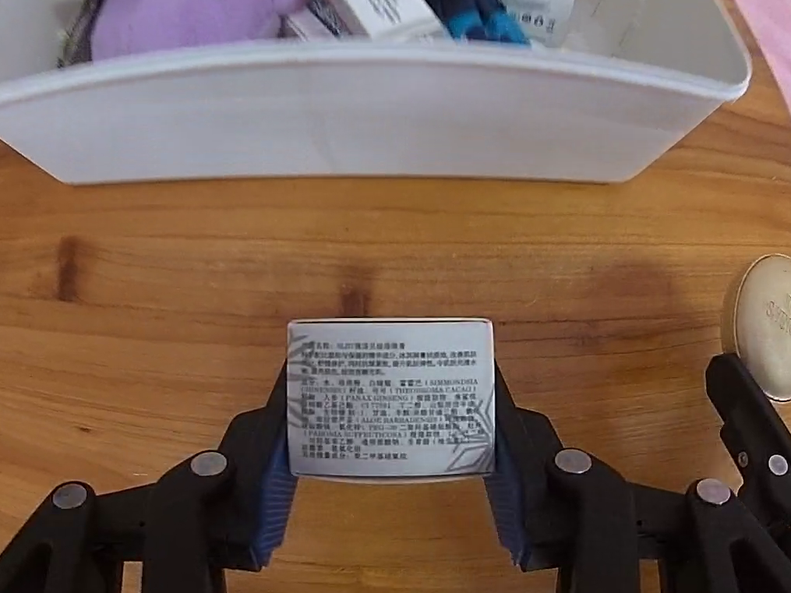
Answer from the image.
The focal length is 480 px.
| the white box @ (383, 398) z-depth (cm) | 9.4 |
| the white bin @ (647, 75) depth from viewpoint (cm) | 12.5 |
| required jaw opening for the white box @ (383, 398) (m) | 0.043 |
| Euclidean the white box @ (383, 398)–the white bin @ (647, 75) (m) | 0.120 |
